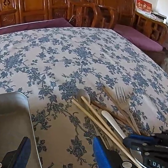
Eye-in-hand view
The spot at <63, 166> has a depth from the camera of 17.6 cm.
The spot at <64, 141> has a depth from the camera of 20.9 cm.
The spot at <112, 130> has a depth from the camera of 24.5 cm.
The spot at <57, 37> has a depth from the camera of 53.4 cm.
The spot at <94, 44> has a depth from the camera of 53.3 cm.
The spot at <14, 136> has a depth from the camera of 19.4 cm.
